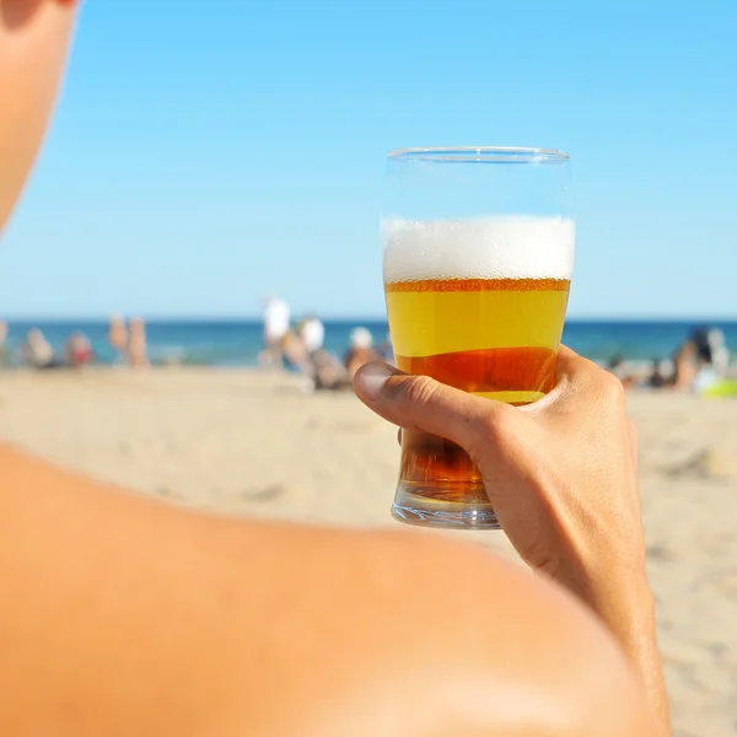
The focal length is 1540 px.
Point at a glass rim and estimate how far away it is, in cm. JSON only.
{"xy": [480, 155], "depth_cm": 61.2}
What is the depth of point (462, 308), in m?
0.60
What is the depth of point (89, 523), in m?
0.32
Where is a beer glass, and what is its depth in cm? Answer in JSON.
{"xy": [474, 299], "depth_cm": 60.3}
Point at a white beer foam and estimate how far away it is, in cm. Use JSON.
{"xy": [478, 248], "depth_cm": 60.8}
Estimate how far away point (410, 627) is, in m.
0.33
